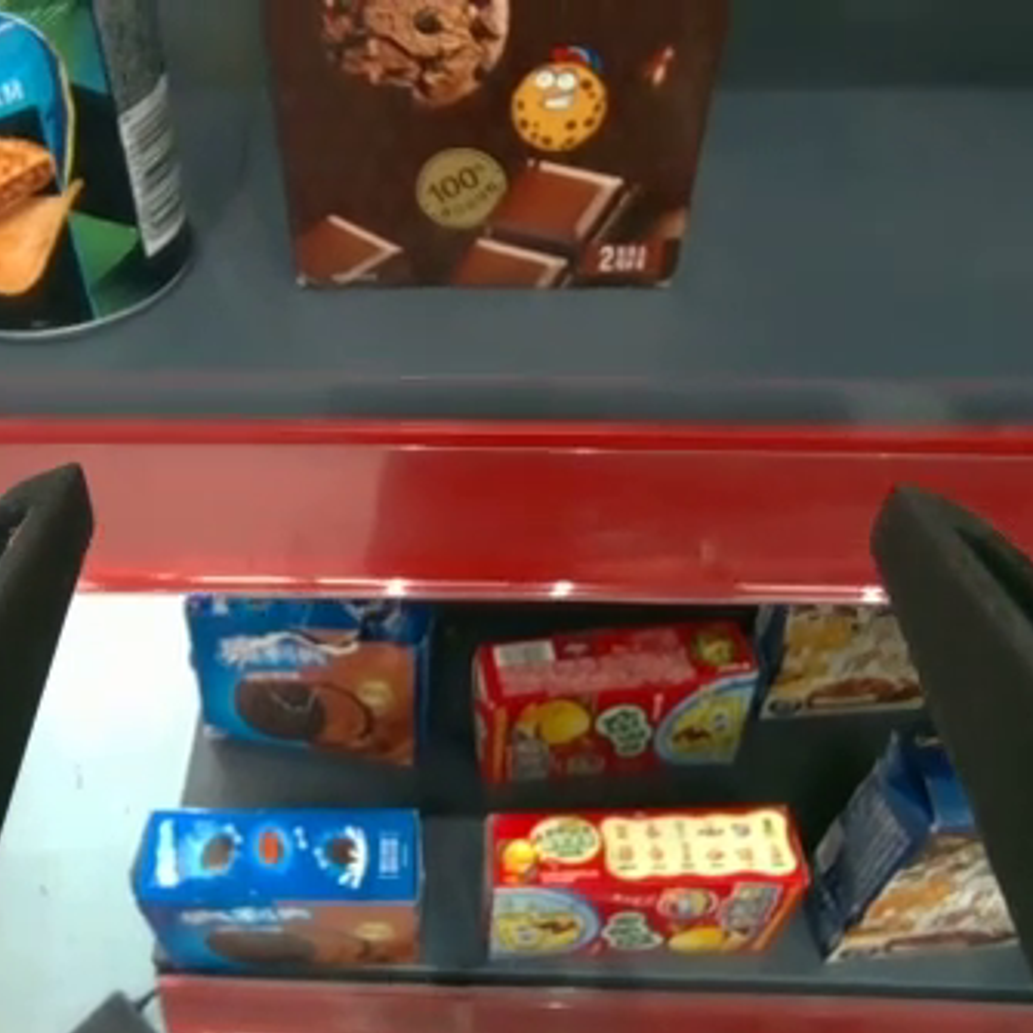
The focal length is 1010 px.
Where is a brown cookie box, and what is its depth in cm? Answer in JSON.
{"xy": [362, 127], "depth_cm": 20.0}
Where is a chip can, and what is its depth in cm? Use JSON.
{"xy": [1, 94], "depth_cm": 18.5}
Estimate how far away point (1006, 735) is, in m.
0.098
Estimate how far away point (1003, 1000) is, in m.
0.486
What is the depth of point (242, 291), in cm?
22.8
